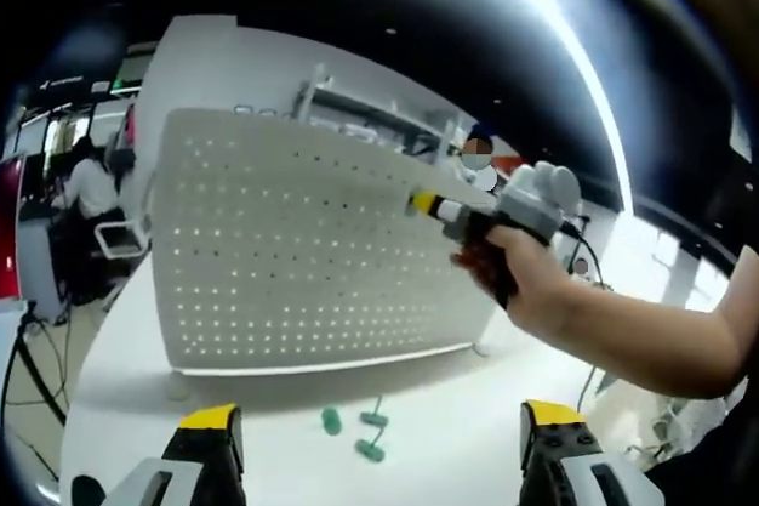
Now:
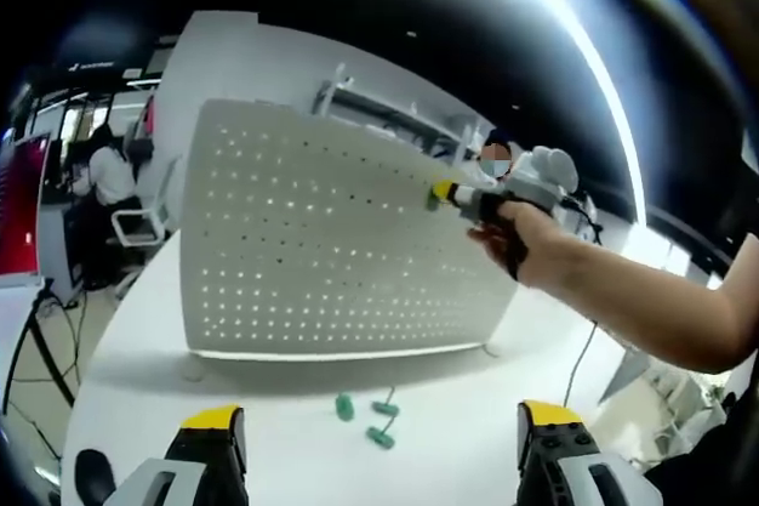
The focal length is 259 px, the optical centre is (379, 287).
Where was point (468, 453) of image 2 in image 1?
[461, 460]
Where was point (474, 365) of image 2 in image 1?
[464, 368]
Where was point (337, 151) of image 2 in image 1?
[310, 155]
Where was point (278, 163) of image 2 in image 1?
[247, 172]
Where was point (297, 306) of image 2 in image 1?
[276, 319]
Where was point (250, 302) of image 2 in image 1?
[227, 318]
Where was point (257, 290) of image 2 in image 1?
[234, 305]
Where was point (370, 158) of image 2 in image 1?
[345, 161]
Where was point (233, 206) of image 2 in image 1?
[204, 220]
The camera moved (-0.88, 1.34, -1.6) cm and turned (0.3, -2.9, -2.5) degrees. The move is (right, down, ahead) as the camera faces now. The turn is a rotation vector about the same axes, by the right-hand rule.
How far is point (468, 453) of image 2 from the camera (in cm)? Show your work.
Same point in image 1: (461, 460)
Lens distortion: too large to triangulate
Estimated depth ≈ 33.2 cm
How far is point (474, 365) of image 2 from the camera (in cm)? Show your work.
Same point in image 1: (464, 368)
Lens distortion: too large to triangulate
Estimated depth ≈ 56.9 cm
